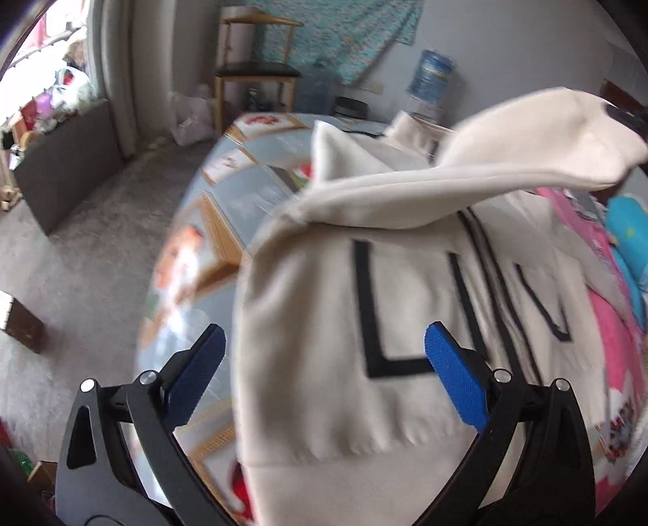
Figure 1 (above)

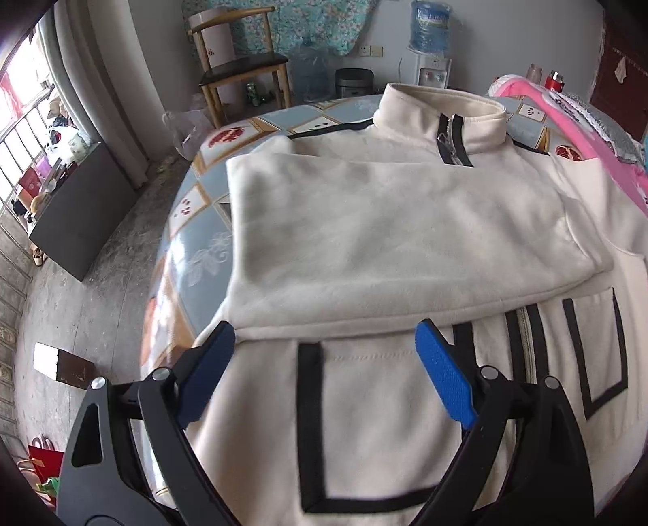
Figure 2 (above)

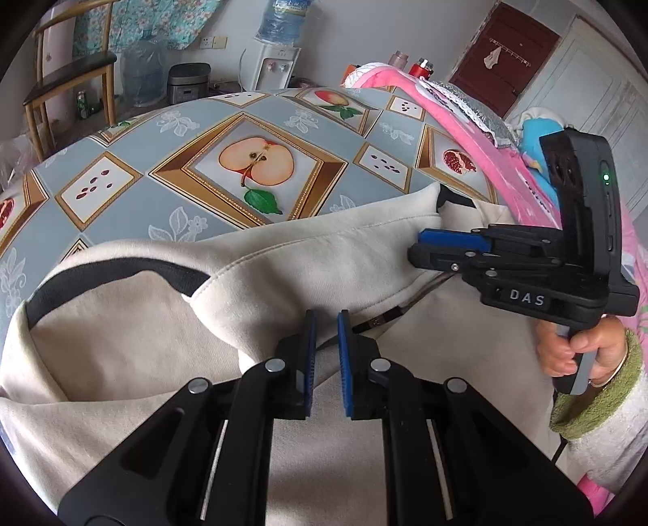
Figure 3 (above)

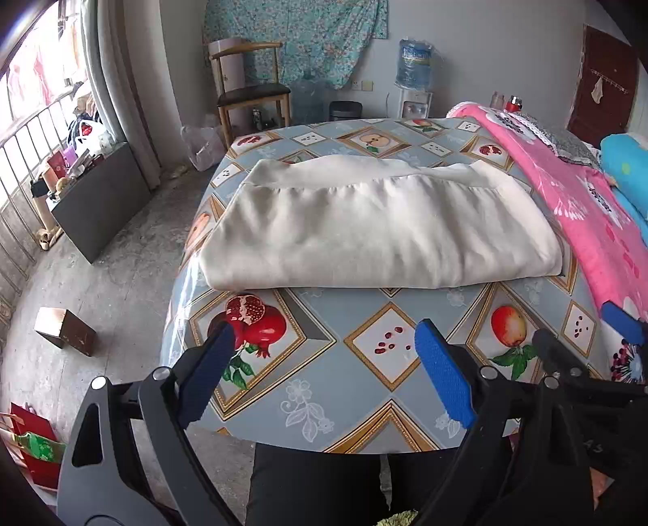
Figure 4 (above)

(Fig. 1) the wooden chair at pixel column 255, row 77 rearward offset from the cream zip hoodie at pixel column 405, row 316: 72 cm
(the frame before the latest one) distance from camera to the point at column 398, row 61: 75 cm
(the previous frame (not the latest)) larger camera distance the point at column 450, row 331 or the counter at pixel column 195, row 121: the counter at pixel column 195, row 121
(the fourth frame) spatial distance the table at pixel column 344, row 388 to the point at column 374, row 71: 206 cm
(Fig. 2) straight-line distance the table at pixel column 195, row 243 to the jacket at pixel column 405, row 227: 19 cm
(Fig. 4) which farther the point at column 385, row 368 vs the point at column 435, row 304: the point at column 435, row 304
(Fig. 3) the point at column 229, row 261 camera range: 10 cm
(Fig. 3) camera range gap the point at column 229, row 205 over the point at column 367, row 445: 7 cm
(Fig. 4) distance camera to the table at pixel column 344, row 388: 20 cm
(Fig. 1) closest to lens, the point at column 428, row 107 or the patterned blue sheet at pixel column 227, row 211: the patterned blue sheet at pixel column 227, row 211
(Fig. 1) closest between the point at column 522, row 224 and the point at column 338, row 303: the point at column 338, row 303
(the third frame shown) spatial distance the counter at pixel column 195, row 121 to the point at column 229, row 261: 20 cm
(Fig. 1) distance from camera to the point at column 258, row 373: 13 cm
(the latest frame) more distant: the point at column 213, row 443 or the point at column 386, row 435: the point at column 213, row 443
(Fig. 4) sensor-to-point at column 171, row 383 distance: 6 cm
